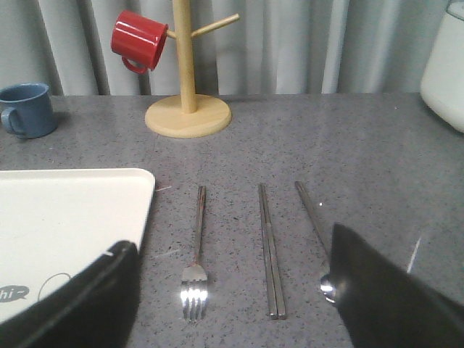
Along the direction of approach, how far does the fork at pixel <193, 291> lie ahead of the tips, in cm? 17.1 centimeters
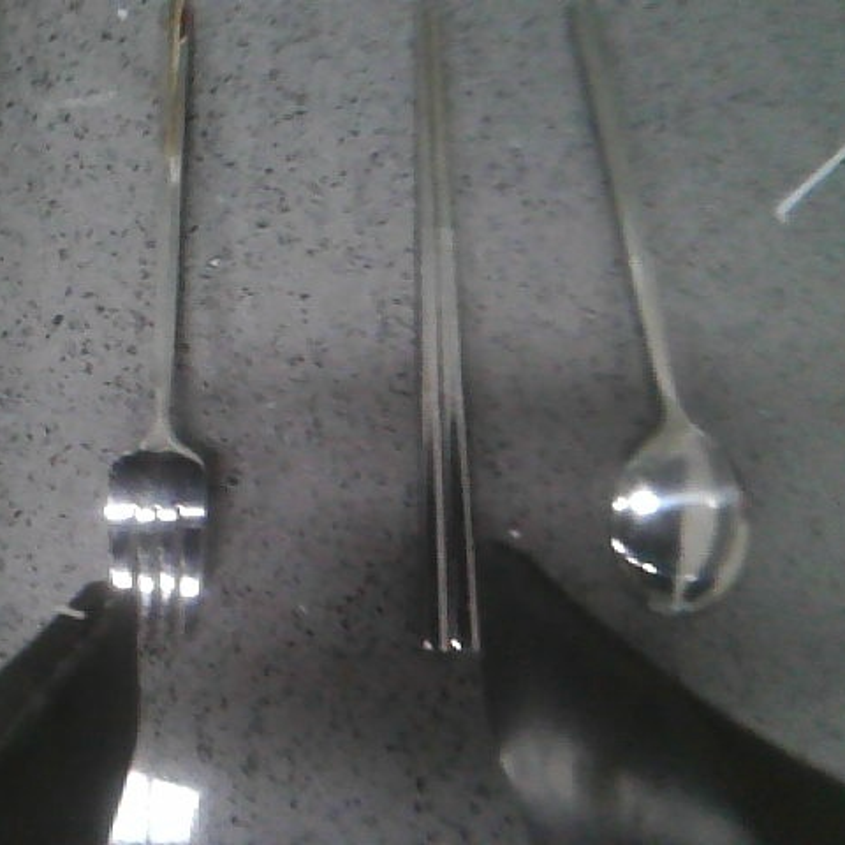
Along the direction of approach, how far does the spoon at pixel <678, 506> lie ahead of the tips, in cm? 11.3 centimeters
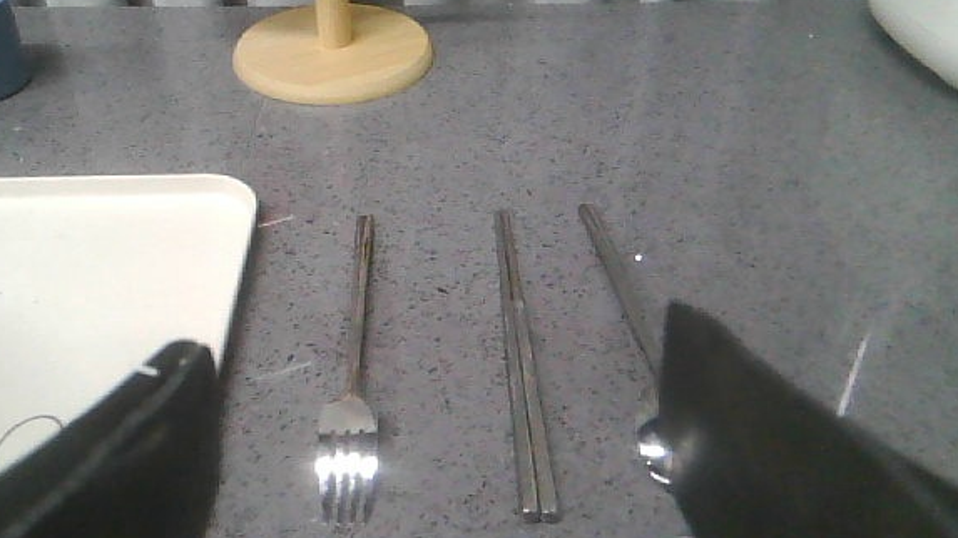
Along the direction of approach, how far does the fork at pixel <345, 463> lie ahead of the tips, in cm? 17.0 centimeters
